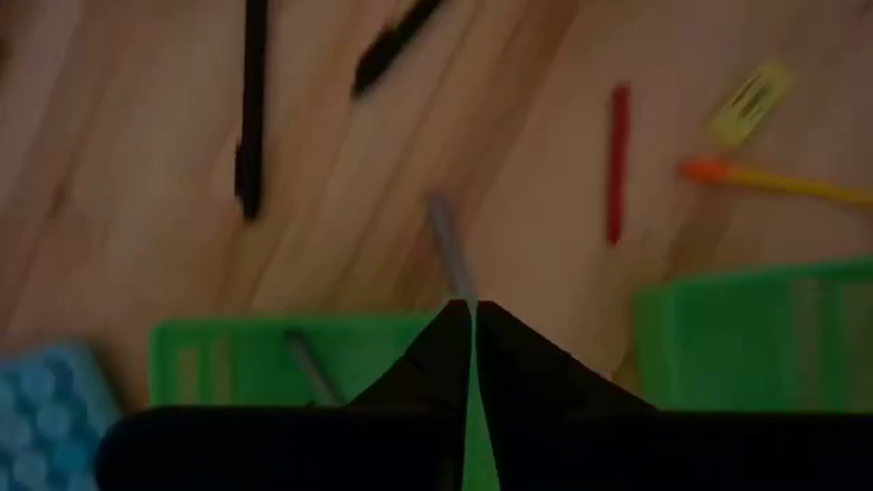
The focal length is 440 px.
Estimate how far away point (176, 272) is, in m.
0.24
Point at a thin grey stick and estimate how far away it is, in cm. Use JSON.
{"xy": [448, 250], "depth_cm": 24.6}
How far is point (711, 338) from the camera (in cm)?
25.6
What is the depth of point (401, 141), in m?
0.24
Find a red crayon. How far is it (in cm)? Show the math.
Position in the image: (618, 161)
Opposite edges: (613, 244), (621, 84)
Size in pixels = √((621 − 613)² + (244 − 84)²) = 160 px
Physical size ≈ 8.9 cm
Depth = focal length × physical size / size in pixels = 440 × 8.9 / 160 = 24.5 cm
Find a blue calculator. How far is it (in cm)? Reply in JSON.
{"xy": [48, 412], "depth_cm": 21.4}
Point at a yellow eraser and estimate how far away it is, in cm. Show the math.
Position in the image: (749, 101)
Opposite edges: (718, 142), (783, 65)
Size in pixels = √((783 − 718)² + (142 − 65)²) = 101 px
Physical size ≈ 5.7 cm
Depth = focal length × physical size / size in pixels = 440 × 5.7 / 101 = 24.8 cm
